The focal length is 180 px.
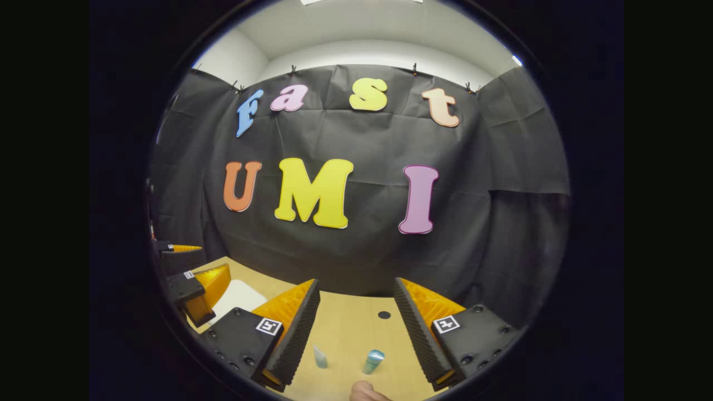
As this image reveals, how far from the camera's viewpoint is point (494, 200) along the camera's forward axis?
703mm

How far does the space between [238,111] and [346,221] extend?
1140 millimetres

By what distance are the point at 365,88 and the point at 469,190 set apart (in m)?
0.751

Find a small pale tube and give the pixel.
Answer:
(319, 357)

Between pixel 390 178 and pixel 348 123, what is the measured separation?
342 mm

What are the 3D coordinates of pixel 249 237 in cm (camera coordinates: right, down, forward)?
(-52.5, 11.7, 82.9)

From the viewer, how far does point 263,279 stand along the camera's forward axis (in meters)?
0.818

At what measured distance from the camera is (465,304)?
75.7cm

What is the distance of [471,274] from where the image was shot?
733 mm

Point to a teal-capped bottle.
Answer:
[374,361]

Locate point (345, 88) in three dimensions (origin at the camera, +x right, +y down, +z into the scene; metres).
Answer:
(-0.033, -0.723, 0.697)

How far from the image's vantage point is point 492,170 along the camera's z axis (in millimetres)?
693

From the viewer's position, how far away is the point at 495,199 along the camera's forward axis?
0.697m

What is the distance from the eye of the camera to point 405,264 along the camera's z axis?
729 mm

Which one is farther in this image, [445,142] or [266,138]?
[266,138]

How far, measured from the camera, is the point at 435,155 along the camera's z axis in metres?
0.685

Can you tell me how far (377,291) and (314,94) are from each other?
1147mm
